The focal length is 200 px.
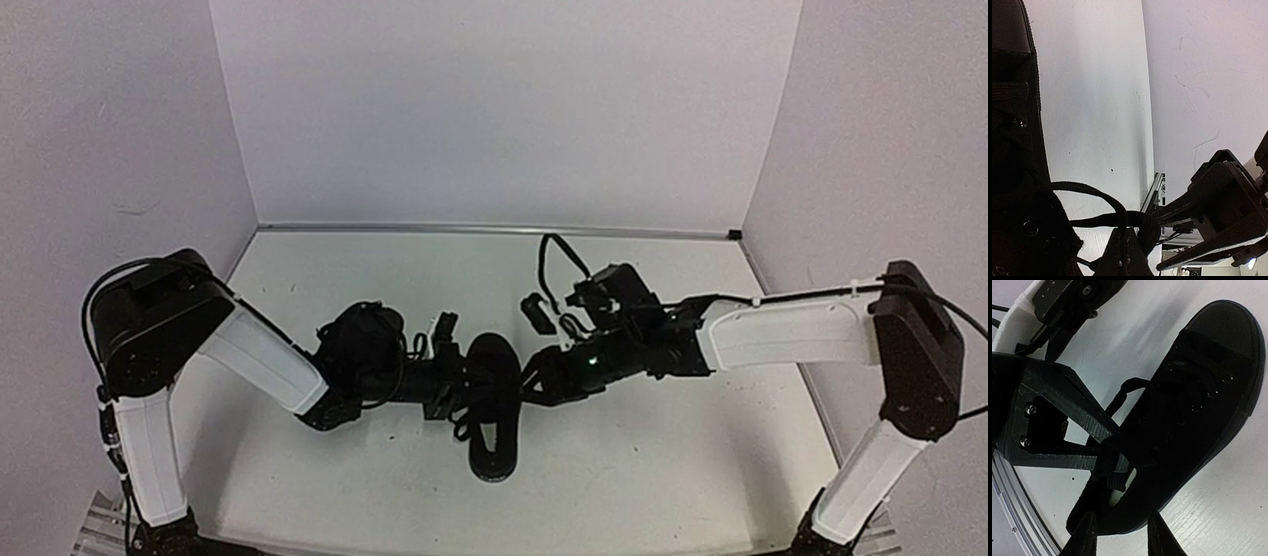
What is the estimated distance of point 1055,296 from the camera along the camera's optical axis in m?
0.095

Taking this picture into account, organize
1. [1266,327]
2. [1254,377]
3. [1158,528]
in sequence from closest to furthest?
[1158,528]
[1254,377]
[1266,327]

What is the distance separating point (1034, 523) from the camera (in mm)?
269

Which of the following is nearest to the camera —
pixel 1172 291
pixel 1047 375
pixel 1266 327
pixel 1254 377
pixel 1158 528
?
pixel 1158 528

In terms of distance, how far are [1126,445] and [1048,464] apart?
4.9cm

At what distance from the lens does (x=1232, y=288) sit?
17.6 cm

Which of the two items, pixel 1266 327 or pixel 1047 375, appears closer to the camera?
pixel 1047 375

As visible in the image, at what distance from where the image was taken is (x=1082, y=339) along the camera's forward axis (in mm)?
286

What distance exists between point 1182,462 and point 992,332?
0.603m

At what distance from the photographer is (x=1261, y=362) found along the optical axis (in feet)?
0.422

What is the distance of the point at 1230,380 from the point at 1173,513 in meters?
0.133

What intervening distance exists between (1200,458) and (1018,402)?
13.3 cm

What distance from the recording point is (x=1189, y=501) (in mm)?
173

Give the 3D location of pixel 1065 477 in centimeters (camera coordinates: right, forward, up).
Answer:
(-9.0, 25.9, -8.3)

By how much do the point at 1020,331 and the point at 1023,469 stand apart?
0.935 feet

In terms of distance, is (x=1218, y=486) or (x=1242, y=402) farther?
(x=1218, y=486)

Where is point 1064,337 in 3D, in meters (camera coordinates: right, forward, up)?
(-0.103, 0.288, 0.128)

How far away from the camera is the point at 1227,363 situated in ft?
0.441

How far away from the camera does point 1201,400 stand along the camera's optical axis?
0.462 ft

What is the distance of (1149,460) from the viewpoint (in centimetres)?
11.0

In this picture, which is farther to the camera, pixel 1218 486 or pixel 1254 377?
pixel 1218 486

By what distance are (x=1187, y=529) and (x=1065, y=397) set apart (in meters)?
0.164

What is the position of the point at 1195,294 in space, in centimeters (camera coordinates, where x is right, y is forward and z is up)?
(8.0, 20.0, 14.7)
